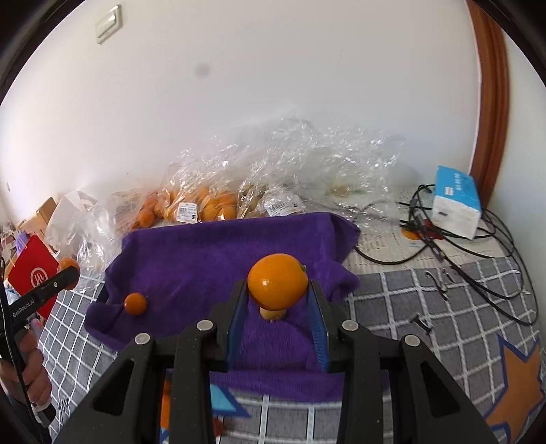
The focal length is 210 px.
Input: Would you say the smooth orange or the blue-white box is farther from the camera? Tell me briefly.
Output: The blue-white box is farther.
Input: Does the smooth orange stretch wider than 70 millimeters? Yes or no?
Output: no
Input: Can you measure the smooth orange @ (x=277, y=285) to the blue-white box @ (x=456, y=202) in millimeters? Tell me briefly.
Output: roughly 302 millimeters
